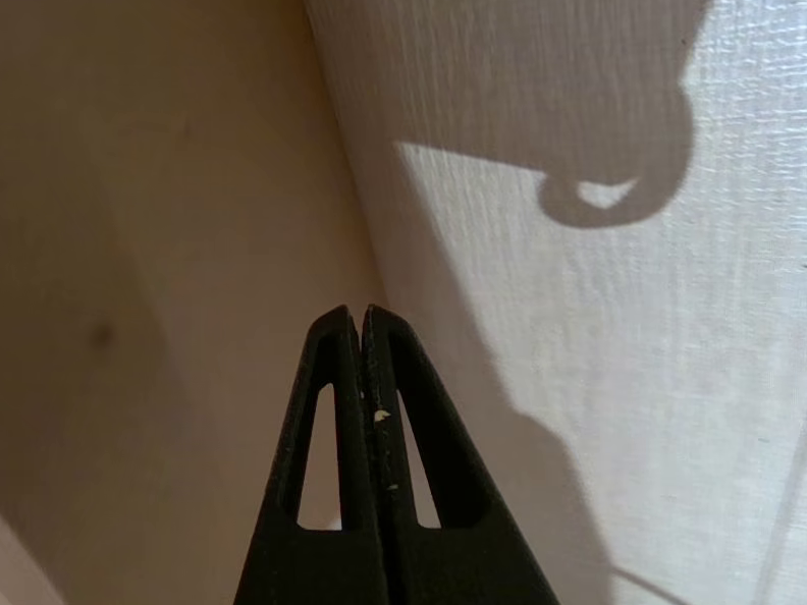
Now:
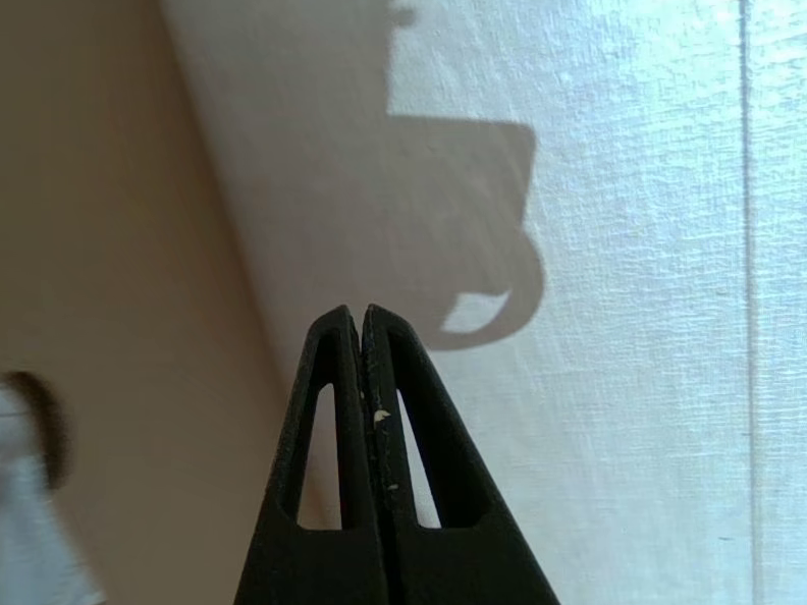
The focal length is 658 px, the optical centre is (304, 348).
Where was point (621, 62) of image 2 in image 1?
out of view
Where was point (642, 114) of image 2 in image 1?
out of view
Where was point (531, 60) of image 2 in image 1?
out of view
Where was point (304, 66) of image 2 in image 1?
out of view
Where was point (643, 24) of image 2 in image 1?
out of view
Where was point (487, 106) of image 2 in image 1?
out of view
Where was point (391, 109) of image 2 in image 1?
out of view
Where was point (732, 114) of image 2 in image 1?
out of view
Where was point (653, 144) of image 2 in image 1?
out of view
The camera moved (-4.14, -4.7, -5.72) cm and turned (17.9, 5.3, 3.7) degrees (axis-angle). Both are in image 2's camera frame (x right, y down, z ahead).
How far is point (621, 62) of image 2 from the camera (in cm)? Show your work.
Same point in image 1: out of view, so can't triangulate
Depth by eye: about 17.1 cm
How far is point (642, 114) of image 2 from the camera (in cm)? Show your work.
Same point in image 1: out of view, so can't triangulate
Depth by eye: about 17.6 cm
